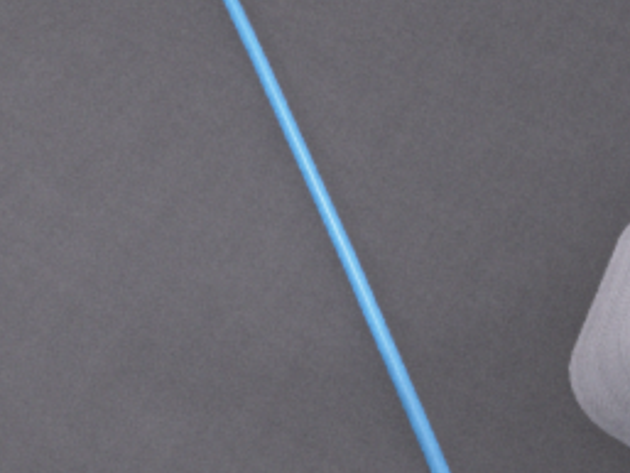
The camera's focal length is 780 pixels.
[request] Please report the distance between the lens and pixel <275, 287>.
[reply] 22.4 cm
[request] Please report the distance between the lens and pixel <440, 126>.
[reply] 26.5 cm
[request] Please report the distance between the lens and pixel <96, 366>.
[reply] 20.1 cm
[request] Please report the distance between the lens and pixel <84, 62>.
[reply] 24.2 cm
[request] Please report the distance between the lens and pixel <525, 192>.
[reply] 26.1 cm
